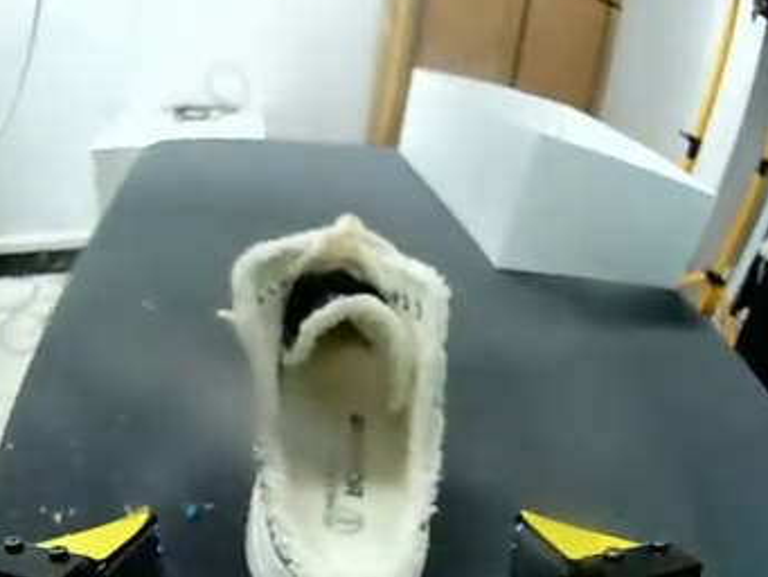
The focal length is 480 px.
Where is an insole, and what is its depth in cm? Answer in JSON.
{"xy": [343, 445], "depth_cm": 22.7}
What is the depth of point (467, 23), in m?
1.158
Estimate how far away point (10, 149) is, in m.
1.288
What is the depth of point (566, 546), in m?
0.081
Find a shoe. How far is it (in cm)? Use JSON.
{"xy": [336, 316], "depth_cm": 19.8}
